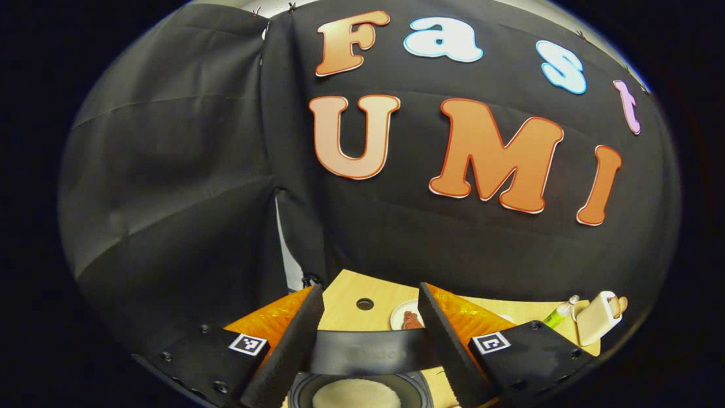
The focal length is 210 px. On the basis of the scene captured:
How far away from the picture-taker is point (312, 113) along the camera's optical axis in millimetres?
731

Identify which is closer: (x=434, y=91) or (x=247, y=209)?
(x=434, y=91)

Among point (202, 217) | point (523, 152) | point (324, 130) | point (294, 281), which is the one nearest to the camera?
point (523, 152)

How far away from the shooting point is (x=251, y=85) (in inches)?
26.26

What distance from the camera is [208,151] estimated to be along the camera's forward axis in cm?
55.8

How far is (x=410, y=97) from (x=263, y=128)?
0.642 m

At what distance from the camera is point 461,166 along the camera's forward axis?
52.5 centimetres

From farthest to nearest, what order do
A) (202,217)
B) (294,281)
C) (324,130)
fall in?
(294,281) > (324,130) > (202,217)

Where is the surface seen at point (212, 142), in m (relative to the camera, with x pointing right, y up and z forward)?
(-0.528, 0.245, 0.565)

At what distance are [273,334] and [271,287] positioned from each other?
1258mm

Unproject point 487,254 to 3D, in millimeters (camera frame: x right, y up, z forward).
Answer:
(409, -190, 579)

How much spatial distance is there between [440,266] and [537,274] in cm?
39.2

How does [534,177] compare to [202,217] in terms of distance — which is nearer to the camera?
[534,177]

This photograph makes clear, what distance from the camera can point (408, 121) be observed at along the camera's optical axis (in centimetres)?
55.9

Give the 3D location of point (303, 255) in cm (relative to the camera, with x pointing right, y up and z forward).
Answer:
(-34.7, -34.1, 114.9)

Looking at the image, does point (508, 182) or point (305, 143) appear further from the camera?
point (305, 143)

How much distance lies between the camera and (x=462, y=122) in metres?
0.480

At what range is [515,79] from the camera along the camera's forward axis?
1.184 feet

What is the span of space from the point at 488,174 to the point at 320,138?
599 millimetres

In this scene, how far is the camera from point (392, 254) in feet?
2.485

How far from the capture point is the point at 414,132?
56.3 cm

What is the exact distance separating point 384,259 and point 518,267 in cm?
51.5

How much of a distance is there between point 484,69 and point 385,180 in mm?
515
